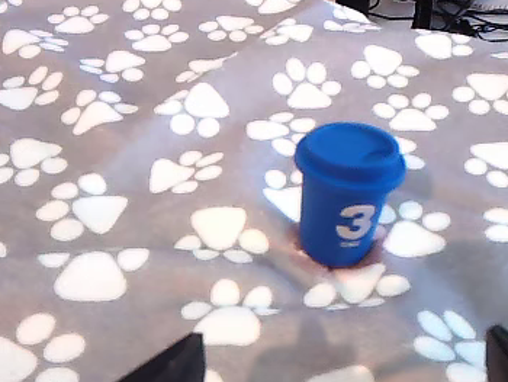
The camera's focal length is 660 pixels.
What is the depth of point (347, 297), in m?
0.215
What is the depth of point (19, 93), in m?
0.307
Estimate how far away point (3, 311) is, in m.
0.203
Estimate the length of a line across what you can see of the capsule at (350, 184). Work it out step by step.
Physical span ≈ 4.9 cm
Edge pixels: (350, 122), (350, 266)
Span in pixels = 266 - 122 = 144 px
